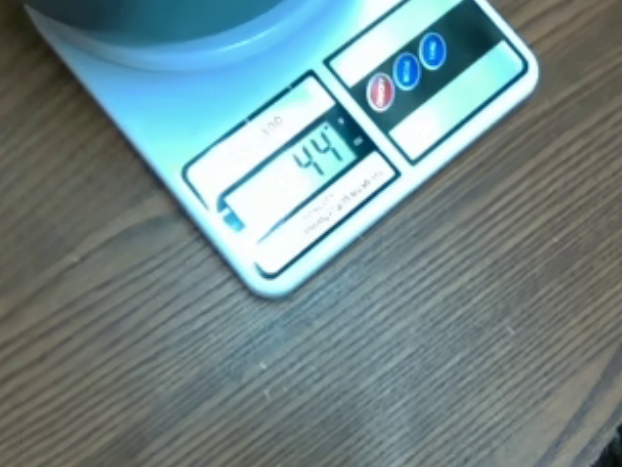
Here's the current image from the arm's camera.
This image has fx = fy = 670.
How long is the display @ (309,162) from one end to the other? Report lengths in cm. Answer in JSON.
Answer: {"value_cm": 5.2}
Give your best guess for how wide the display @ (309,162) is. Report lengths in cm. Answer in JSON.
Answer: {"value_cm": 2.0}
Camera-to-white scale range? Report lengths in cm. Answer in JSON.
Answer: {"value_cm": 26.2}
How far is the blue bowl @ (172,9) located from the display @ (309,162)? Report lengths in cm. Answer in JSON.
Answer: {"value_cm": 8.1}
